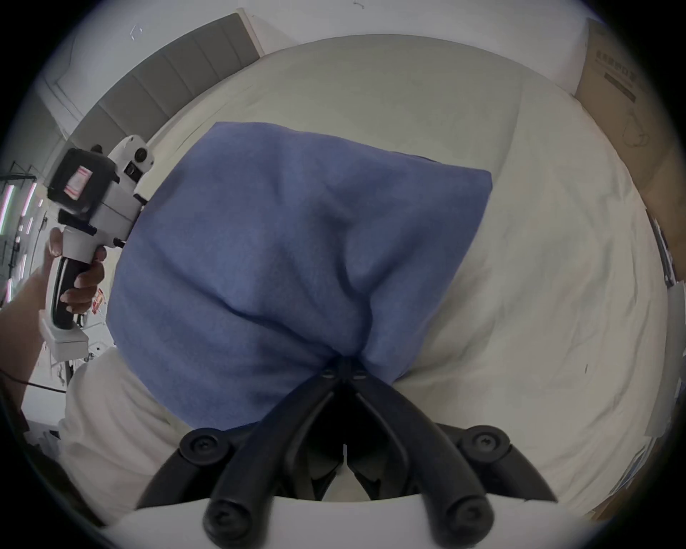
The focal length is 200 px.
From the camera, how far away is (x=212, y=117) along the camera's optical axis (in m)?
0.258

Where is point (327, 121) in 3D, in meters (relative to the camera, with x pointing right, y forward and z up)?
(-0.015, 0.159, 0.148)

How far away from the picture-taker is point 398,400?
0.066 meters

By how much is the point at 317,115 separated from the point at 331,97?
45 millimetres

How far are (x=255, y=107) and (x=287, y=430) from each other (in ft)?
1.171

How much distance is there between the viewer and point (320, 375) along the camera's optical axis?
86mm

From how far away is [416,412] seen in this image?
0.191 feet

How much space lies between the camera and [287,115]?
178 mm

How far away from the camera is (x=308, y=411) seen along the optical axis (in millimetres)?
62

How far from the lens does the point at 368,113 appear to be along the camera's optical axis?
155 millimetres

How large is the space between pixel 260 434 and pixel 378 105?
0.256 m

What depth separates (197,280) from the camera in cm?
10.3

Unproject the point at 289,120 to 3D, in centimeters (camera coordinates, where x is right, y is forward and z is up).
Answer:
(-5.7, 17.3, 16.6)

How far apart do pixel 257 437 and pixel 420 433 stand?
5.1 centimetres

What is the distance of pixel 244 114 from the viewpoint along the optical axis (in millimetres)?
214

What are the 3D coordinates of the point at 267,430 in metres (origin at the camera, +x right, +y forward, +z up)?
(-0.024, 0.050, -0.050)
